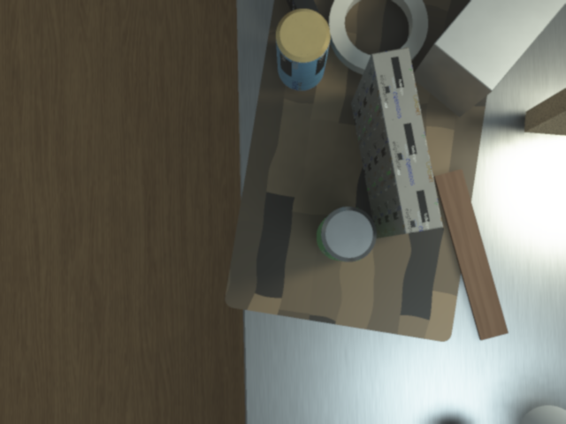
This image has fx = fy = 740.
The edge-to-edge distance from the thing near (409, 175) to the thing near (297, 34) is 4.3 centimetres.
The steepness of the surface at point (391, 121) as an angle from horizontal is 0 degrees.
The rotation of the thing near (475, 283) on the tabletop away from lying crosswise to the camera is 75 degrees.
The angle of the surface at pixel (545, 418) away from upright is 1 degree.
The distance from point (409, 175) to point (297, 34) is 18.9 centimetres.
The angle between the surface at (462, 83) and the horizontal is 90 degrees.
